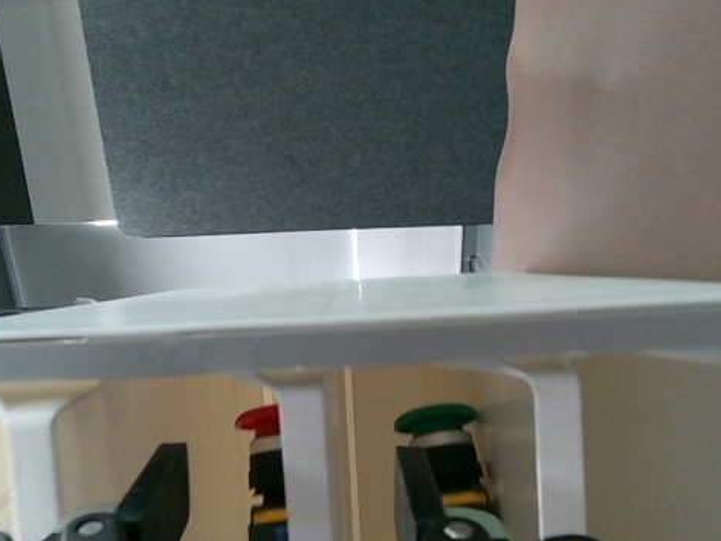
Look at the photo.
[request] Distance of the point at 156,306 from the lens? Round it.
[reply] 25 centimeters
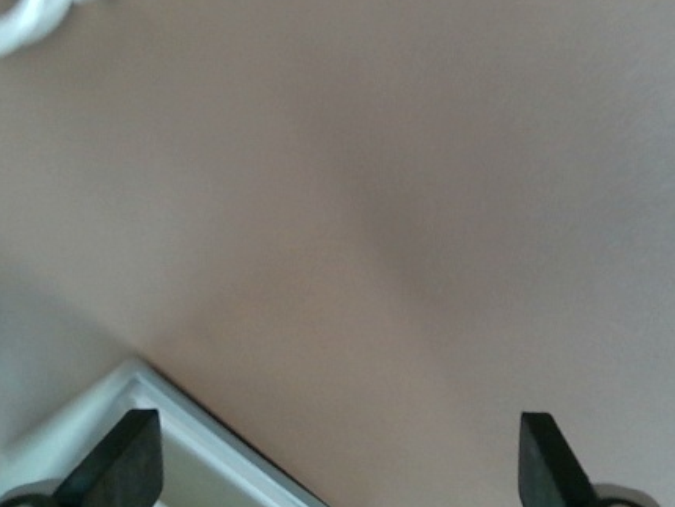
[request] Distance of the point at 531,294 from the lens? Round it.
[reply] 36 centimeters
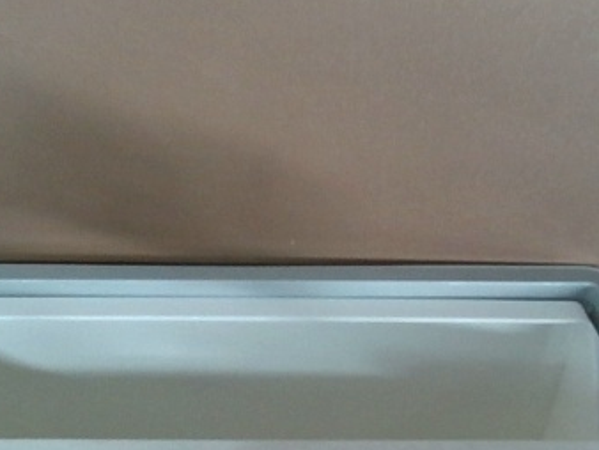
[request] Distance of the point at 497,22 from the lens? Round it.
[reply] 21 centimeters
